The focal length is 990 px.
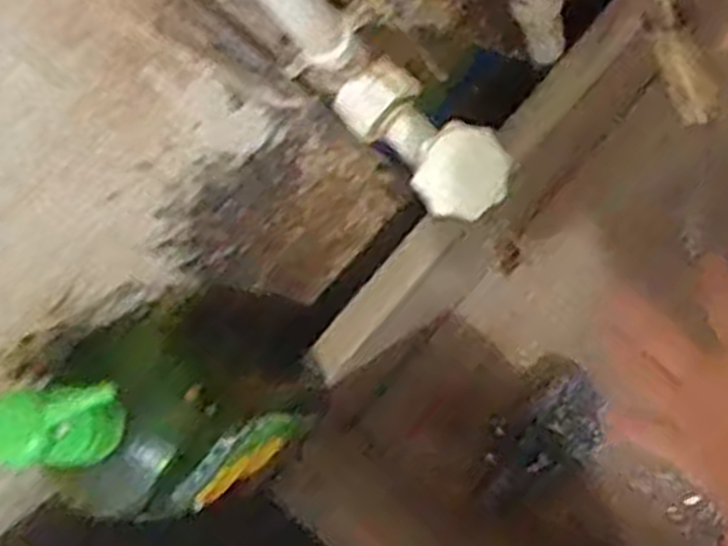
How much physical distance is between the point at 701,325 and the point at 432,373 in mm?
251

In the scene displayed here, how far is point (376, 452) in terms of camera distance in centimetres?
78.3

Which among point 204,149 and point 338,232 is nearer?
point 204,149

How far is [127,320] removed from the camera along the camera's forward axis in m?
0.543

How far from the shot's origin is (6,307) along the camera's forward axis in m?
0.453

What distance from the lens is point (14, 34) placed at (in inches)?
13.03

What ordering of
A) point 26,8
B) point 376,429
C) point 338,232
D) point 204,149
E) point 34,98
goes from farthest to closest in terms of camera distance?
point 376,429 → point 338,232 → point 204,149 → point 34,98 → point 26,8

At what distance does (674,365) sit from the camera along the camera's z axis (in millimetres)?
851

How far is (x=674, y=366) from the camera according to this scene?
850 millimetres

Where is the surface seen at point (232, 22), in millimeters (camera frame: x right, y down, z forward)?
(-52, -102, 414)

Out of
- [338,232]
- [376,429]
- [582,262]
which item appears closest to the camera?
[338,232]

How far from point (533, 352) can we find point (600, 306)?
0.075m

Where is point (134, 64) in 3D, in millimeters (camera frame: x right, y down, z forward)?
(-84, -78, 386)

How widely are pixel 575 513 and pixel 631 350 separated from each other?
15.5 cm

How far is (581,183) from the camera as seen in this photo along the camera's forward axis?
86.7cm

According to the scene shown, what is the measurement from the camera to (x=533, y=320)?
0.862 m

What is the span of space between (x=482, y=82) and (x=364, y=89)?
10.35 inches

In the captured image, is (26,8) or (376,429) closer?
(26,8)

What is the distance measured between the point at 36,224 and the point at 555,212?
0.541m

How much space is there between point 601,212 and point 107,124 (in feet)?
1.838

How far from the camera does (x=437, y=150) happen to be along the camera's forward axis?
442 mm

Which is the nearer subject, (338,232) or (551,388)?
(338,232)

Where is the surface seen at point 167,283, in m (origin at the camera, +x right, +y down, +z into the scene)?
(-0.102, 0.005, 0.552)
